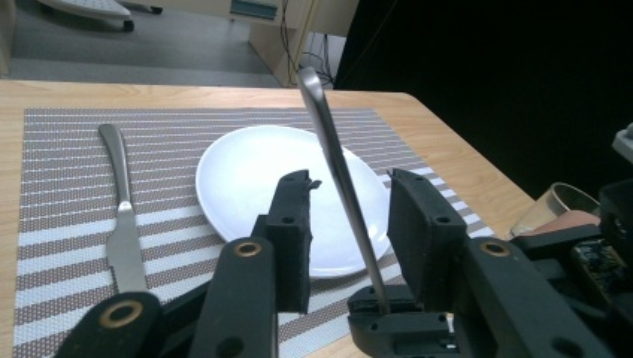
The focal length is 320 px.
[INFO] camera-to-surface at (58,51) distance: 1.36 meters
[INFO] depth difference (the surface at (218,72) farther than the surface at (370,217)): 1.33 meters
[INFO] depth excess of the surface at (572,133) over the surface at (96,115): 0.71 meters
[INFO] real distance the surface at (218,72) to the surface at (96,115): 1.45 meters
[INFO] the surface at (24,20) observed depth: 1.43 meters
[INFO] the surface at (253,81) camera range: 1.71 meters
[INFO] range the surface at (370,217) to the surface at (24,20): 1.90 meters
